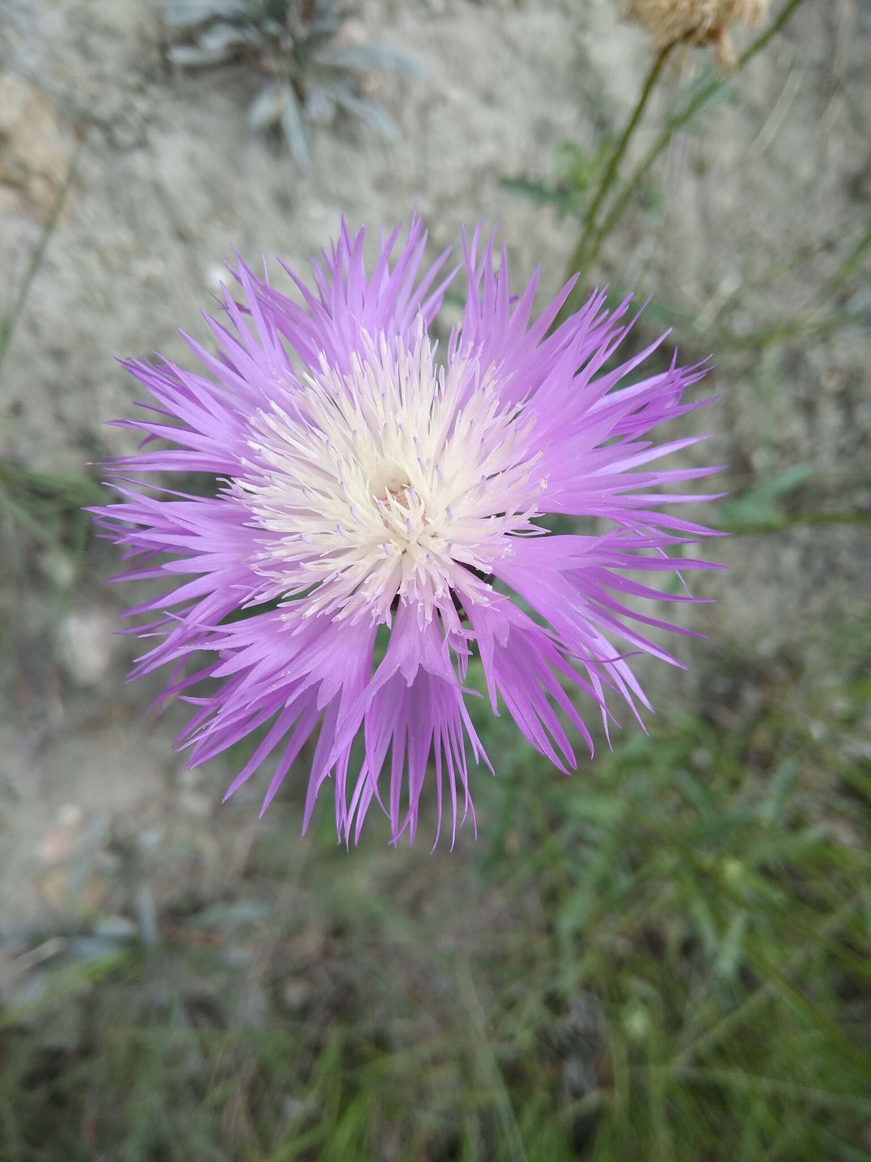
From the lens, the white inner floret is about 76 millimeters away.
From the lens, the purple flower is about 70 millimeters away.
The depth at the spot at pixel (521, 517) is 66 millimeters.
Of the spot at pixel (506, 34) and the spot at pixel (442, 471), the shallower in depth is the spot at pixel (442, 471).
The depth of the spot at pixel (369, 38) is 107 millimeters.
Measured in 3D, the distance from the white inner floret at (389, 483) to the purple flower at (402, 522) is 7 millimeters.
